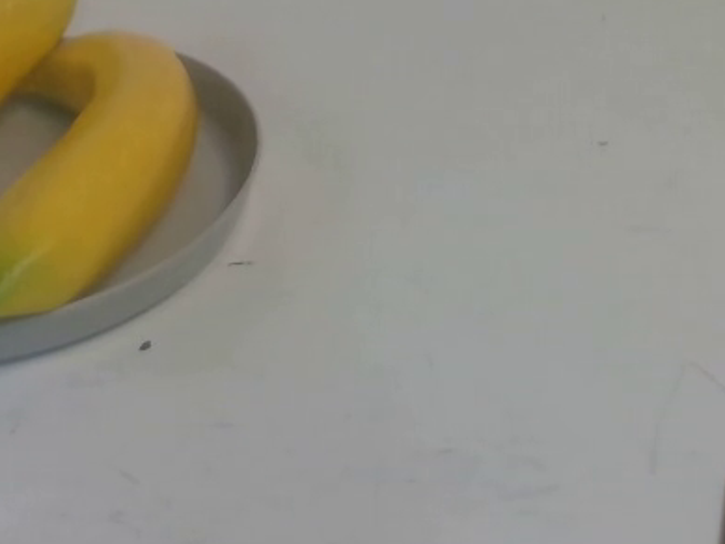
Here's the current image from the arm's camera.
> Find the depth of point (259, 358). Report lengths in millimetres. No need to be exact. Leave out the unit.
339
> Work out how far point (463, 511) is from the camera's viewpoint. Report lengths in millimetres. No need to be exact. Leave out the unit.
287
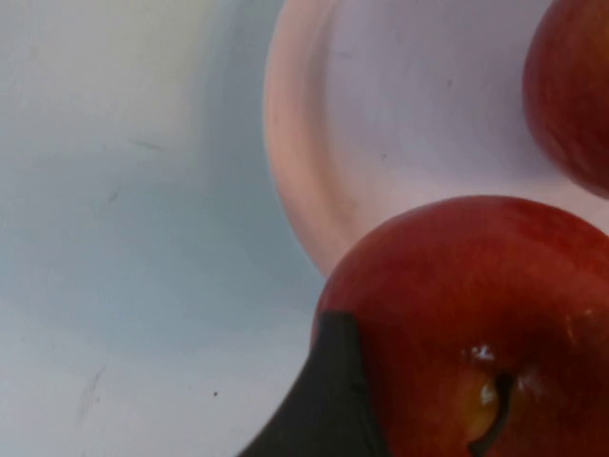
> Find the depth of point (390, 261). Report lengths in millimetres. No need to be exact. Leave out the unit.
120
> Work out how far point (520, 378) is from the camera's viewpoint. Report lengths in millimetres. No need to be exact. Leave out the unit.
111
